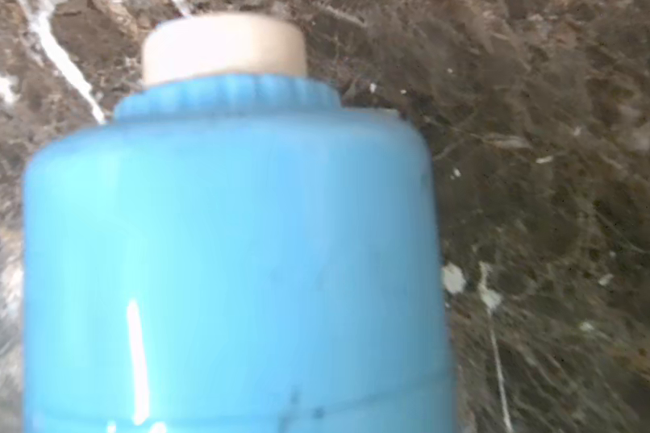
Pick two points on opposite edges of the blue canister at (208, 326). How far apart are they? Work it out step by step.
Real span ≈ 5.6 cm
Opposite edges: (25, 326), (445, 326)
Span in the image = 445 - 25 = 420 px
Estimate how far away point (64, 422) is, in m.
0.067
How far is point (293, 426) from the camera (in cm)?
6.1
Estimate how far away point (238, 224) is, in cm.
6.3
